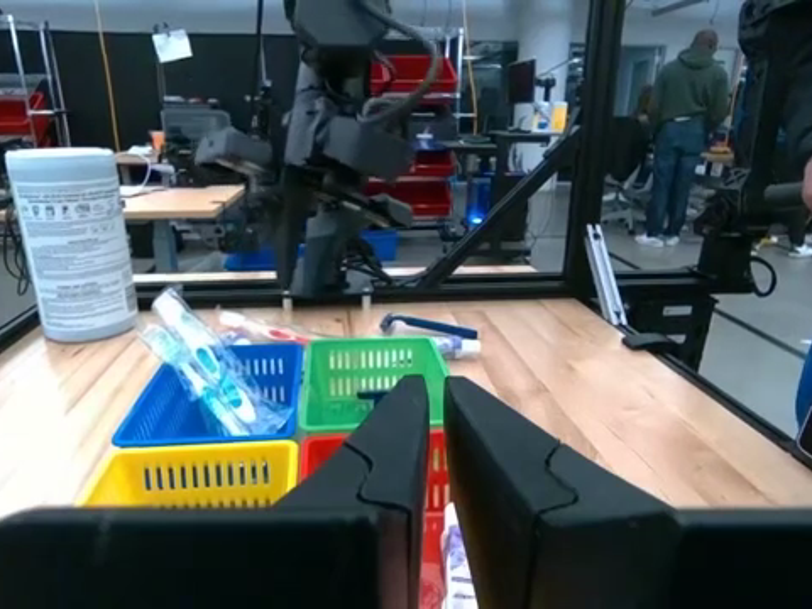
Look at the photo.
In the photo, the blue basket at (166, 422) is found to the left of the gripper.
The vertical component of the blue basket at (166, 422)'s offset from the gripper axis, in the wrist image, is 15.6 cm down.
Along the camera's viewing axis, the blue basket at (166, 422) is 39.7 cm out.
